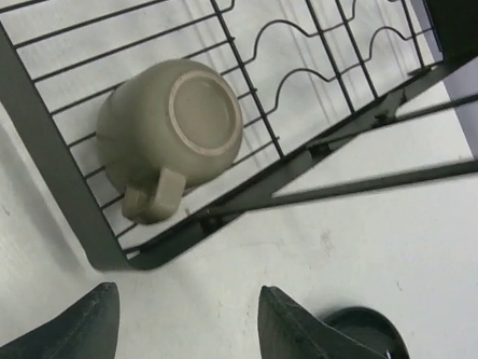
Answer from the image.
> How far to go forward till I'm level with the dish rack @ <46, 55> in centimeters?
15 cm
> Is the dish rack @ <46, 55> right of the gripper or left of it?
left
